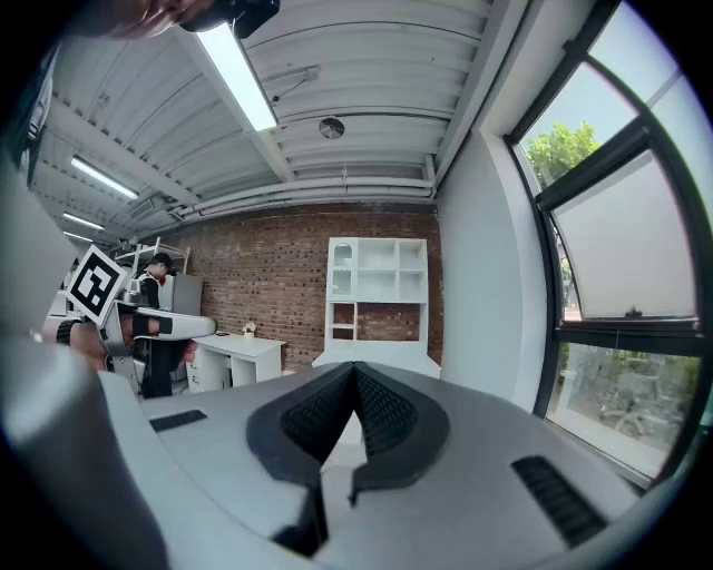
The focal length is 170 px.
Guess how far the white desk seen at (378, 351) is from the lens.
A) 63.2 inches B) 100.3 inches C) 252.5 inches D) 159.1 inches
A)
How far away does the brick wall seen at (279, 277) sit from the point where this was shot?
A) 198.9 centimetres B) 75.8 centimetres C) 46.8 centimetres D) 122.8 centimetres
A)
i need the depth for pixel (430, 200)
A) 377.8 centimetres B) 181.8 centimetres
B)
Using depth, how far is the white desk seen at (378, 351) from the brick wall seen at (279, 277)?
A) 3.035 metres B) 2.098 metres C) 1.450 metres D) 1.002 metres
C)
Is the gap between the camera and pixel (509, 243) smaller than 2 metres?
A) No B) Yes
B)
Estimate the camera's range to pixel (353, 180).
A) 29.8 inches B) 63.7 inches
B)
